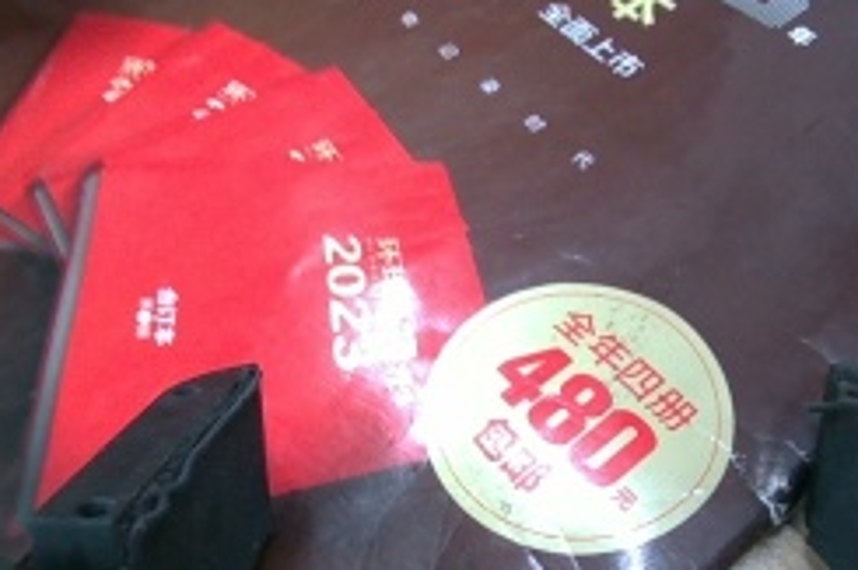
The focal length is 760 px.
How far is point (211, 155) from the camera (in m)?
0.125
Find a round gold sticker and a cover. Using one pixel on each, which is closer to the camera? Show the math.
Round gold sticker: pixel (576, 417), depth ~ 10.7 cm
Cover: pixel (772, 141), depth ~ 12.9 cm
Depths: 10.7 < 12.9
Closer to the camera: round gold sticker
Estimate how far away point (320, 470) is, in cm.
9.9
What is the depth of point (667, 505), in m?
0.100
